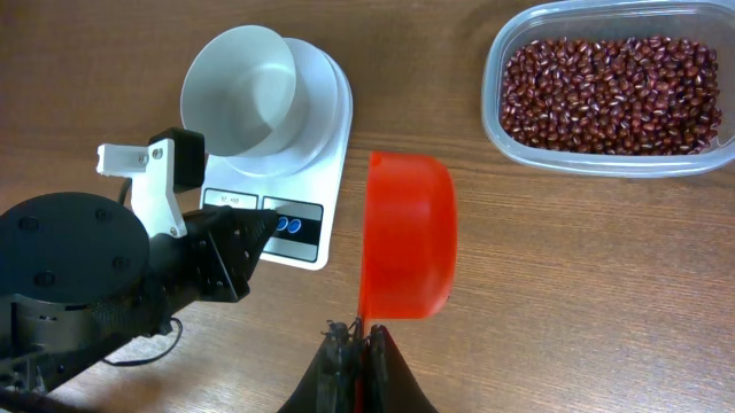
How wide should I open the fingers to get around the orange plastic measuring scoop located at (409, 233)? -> 2.4 centimeters
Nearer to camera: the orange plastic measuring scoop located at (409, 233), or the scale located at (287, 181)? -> The orange plastic measuring scoop
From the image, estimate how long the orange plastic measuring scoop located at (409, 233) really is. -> 4.5 centimeters
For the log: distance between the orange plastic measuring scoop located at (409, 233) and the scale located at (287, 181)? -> 28.6 centimeters
